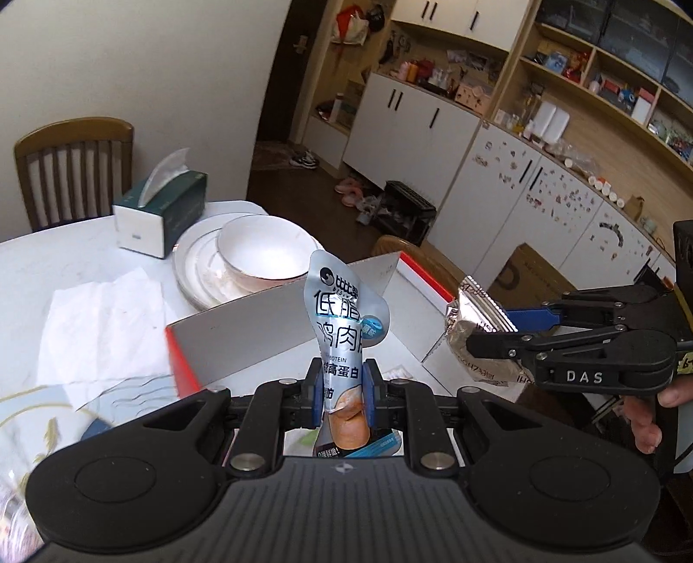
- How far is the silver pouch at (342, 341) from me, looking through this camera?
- 14.7 centimeters
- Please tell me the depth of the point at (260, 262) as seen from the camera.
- 37.3 centimeters
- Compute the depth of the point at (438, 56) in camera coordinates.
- 191.1 centimeters
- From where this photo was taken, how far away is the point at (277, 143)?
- 287.4 centimeters
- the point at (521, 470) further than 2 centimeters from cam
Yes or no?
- Yes
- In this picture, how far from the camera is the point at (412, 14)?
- 160.2 centimeters
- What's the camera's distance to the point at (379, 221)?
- 220.8 centimeters
